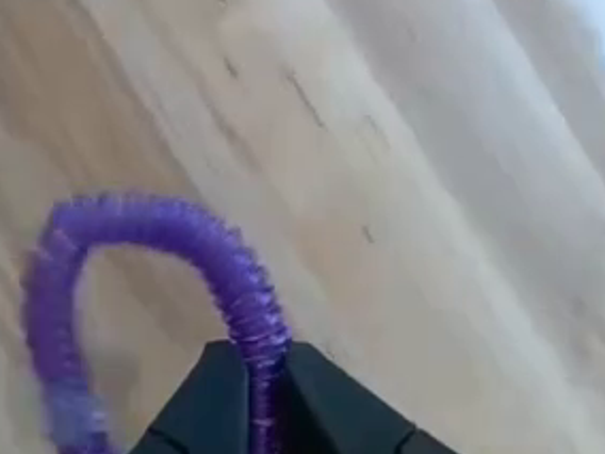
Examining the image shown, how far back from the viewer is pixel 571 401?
0.624 ft

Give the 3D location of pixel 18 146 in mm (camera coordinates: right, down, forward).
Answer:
(-64, -18, 150)

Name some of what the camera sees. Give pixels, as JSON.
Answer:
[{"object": "purple band", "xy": [145, 327]}]

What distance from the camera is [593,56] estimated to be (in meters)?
0.20

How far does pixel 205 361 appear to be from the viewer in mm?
95

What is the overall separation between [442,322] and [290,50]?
0.256ft

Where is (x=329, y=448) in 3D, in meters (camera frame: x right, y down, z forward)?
(0.003, 0.023, 0.071)

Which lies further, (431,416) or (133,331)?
(431,416)

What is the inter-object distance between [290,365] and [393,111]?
102 millimetres

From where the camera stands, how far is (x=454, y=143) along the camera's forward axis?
0.19 metres

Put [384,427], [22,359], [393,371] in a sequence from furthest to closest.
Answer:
[393,371]
[22,359]
[384,427]

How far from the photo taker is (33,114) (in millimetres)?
152

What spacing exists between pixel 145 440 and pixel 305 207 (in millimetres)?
106

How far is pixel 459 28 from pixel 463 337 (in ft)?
0.26

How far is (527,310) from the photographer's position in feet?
0.62

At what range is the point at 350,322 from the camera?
0.565 feet

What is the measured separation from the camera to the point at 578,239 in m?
0.20

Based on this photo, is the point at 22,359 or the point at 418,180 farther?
the point at 418,180
